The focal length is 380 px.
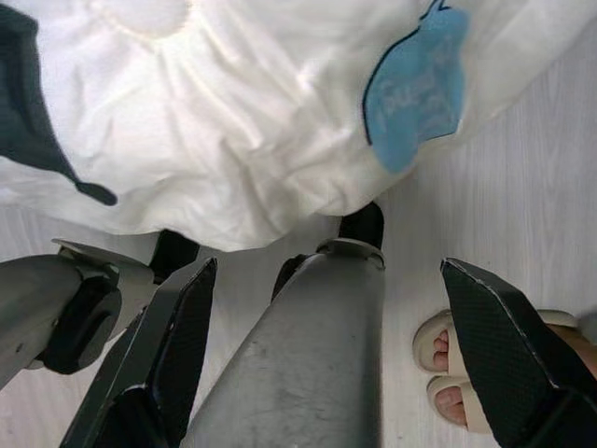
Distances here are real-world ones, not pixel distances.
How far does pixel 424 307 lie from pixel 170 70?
0.546 m

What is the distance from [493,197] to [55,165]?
560 millimetres

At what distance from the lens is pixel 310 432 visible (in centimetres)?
11.6

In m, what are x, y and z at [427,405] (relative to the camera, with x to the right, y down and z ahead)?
(0.209, 0.300, 0.610)

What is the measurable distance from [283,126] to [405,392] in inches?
22.98

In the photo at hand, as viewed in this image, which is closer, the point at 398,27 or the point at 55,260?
the point at 398,27

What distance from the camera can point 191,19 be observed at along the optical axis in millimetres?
140

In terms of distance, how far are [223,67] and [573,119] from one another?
1.919ft

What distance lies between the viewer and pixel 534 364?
70mm

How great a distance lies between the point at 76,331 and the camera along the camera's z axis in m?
0.298

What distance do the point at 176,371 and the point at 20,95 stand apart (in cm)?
13.9

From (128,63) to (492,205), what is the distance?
0.549 m

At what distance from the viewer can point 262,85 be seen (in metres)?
0.147

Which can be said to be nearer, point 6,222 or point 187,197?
point 187,197

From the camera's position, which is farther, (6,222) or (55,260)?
(6,222)

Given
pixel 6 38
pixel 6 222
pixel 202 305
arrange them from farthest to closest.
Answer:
pixel 6 222 → pixel 6 38 → pixel 202 305

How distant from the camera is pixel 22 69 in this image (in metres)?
0.145

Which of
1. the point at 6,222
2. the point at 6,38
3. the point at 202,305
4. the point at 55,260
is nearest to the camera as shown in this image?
the point at 202,305

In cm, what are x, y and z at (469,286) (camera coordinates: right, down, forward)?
(4.4, 1.7, 9.7)

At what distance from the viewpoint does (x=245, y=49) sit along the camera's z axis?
14.1 cm

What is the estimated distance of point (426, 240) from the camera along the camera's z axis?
0.579 metres

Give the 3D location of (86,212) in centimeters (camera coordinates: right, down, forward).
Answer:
(-11.7, -0.5, 20.7)

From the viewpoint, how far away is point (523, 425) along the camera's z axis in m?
0.075
